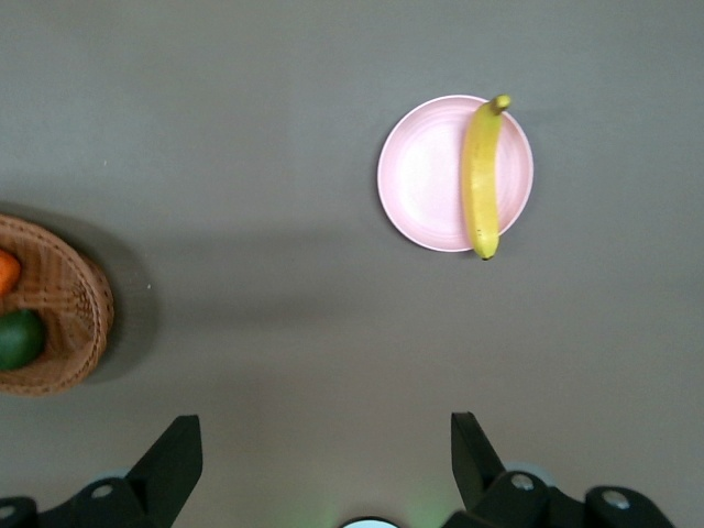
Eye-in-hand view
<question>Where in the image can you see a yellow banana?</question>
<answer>column 483, row 176</answer>
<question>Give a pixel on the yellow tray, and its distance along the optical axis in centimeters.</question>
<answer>Not in frame</answer>
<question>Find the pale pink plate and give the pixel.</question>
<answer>column 424, row 176</answer>
